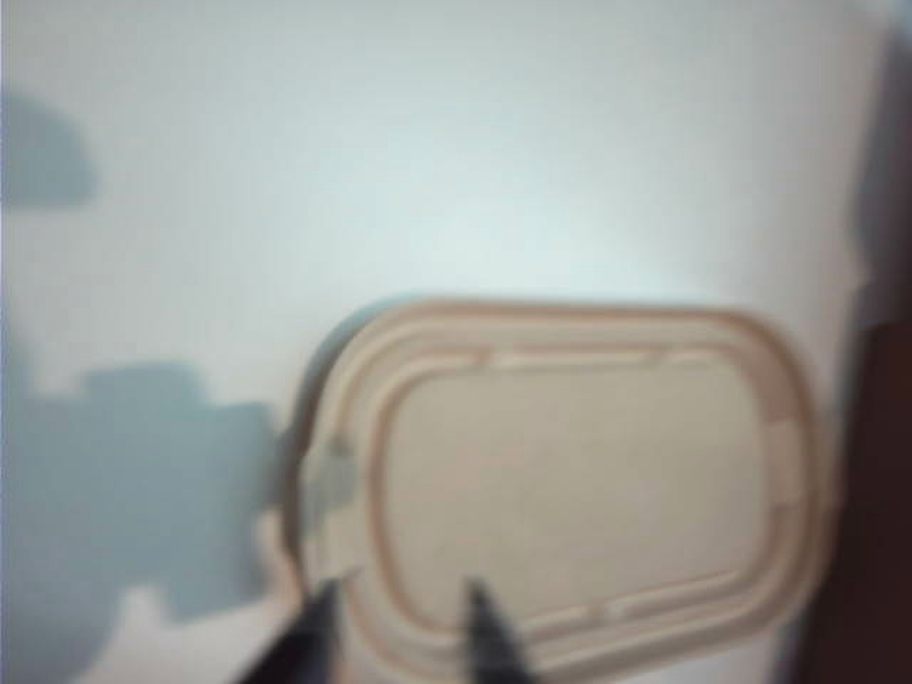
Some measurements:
For alignment with the lid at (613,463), the direction of travel is right.
Along the tool axis, the lid sits beyond the tool tip by 116mm.
